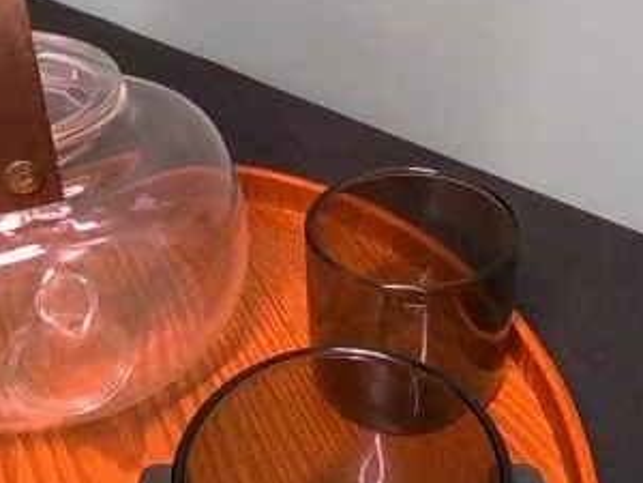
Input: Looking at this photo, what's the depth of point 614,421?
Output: 272 mm
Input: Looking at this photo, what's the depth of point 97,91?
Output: 267 mm
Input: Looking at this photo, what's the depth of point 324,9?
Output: 457 mm
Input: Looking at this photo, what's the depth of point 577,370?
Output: 293 mm
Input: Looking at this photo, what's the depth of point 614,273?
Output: 338 mm
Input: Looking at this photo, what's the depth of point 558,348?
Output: 302 mm
